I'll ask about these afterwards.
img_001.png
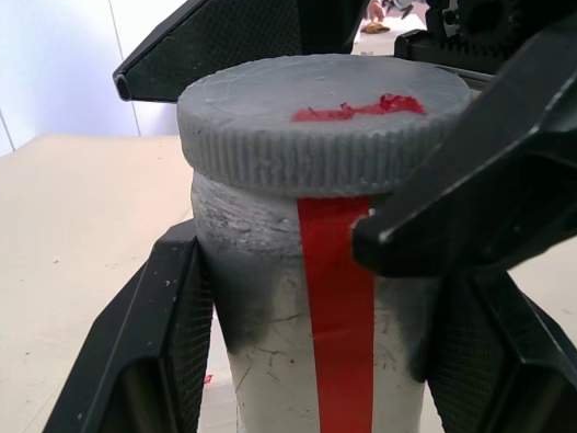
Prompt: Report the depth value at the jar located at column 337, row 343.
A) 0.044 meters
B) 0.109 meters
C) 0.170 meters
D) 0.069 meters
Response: D)

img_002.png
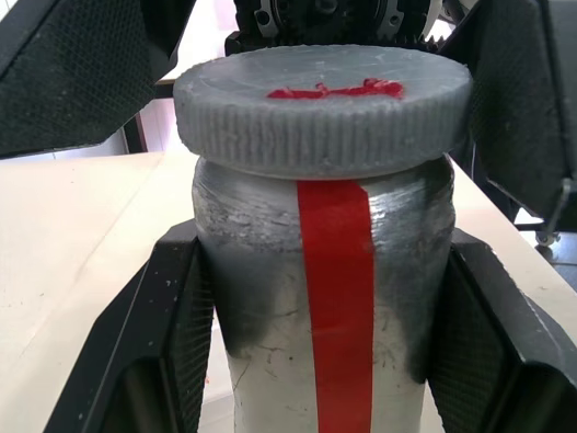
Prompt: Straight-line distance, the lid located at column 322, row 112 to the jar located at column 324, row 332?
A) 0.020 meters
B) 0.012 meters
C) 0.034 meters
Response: C)

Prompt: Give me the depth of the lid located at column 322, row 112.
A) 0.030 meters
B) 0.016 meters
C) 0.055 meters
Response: C)

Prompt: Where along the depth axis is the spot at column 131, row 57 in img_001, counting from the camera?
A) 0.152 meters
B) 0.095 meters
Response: B)

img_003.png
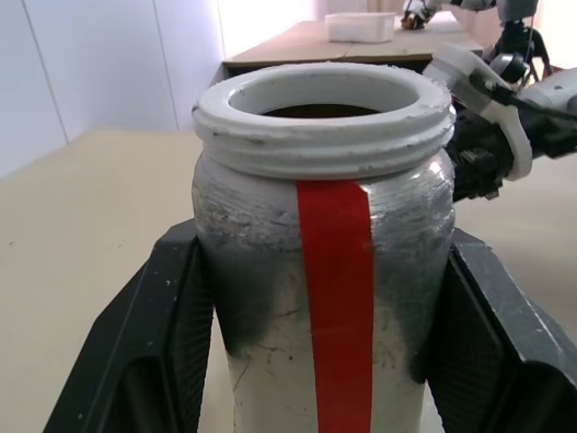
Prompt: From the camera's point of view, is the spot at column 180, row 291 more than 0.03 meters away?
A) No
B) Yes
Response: B)

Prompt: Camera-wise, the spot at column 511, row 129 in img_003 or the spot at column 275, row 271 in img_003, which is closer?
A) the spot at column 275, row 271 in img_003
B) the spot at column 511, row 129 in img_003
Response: A)

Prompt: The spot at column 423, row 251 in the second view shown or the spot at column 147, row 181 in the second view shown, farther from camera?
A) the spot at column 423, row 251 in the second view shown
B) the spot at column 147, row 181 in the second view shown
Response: B)

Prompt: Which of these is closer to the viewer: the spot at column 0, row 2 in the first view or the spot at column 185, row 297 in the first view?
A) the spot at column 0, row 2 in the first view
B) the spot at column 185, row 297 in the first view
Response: B)

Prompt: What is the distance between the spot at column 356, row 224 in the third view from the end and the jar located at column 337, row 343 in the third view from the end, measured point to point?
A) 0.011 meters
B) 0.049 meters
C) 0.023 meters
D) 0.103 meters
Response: C)

